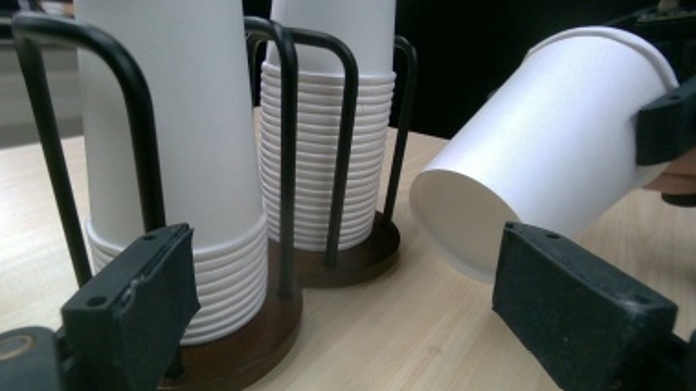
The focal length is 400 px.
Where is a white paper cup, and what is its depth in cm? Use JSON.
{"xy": [535, 167], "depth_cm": 13.4}
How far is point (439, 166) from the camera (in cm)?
14.6
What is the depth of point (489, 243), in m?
0.147
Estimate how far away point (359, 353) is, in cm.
18.3
